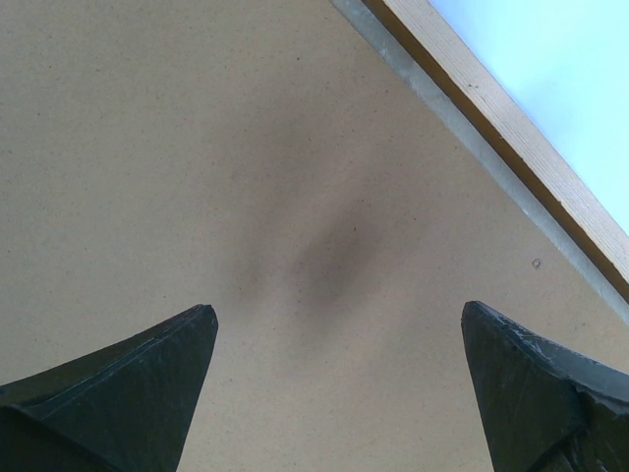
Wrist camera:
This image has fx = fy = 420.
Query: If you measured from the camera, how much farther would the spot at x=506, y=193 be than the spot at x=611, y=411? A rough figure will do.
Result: Looks like 6 inches.
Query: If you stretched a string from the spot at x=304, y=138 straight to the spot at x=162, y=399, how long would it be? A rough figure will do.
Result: Approximately 5 inches.
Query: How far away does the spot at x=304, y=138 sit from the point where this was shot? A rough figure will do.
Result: Roughly 8 inches from the viewpoint.
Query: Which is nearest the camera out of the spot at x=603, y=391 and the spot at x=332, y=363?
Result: The spot at x=603, y=391 is in front.
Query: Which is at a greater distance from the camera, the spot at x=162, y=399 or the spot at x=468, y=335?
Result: The spot at x=468, y=335 is farther.
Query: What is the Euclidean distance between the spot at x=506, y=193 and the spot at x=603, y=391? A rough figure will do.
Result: About 6 inches.
